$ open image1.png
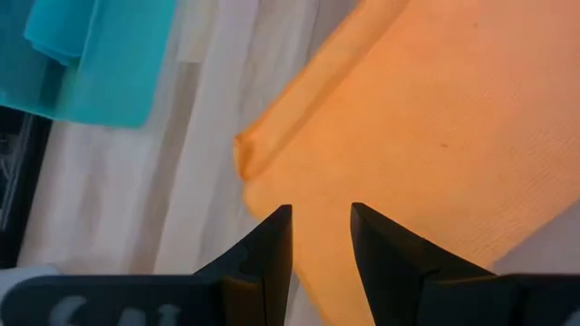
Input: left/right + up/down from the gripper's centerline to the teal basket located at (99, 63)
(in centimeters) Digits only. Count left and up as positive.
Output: (16.2, 5.4)
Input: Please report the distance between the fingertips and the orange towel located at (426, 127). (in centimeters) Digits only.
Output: 9.8
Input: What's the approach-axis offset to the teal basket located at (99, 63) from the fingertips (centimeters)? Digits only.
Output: 14.6
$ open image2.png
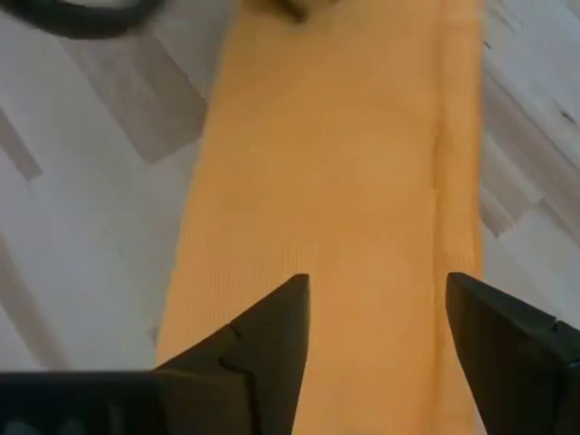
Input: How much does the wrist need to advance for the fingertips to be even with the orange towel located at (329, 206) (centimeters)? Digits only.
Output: 10.7
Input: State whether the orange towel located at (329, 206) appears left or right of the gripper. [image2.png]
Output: left
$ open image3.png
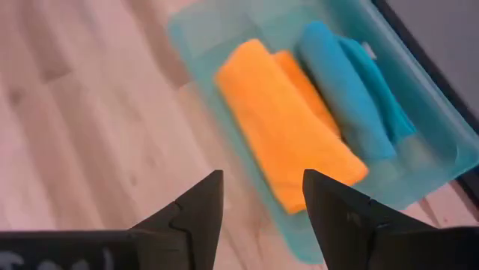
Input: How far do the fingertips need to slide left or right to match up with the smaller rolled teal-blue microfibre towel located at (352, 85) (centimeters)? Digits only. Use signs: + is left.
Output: -10.3
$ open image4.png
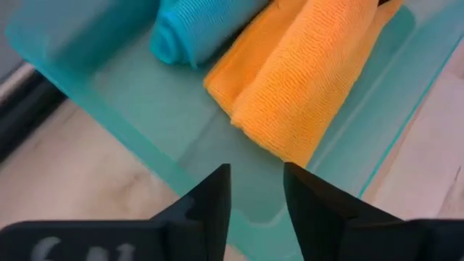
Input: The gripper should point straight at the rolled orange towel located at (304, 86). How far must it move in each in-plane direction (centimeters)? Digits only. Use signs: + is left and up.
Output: (-3.4, 3.3)
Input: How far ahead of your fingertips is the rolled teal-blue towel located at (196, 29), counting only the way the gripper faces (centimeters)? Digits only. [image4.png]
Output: 7.2
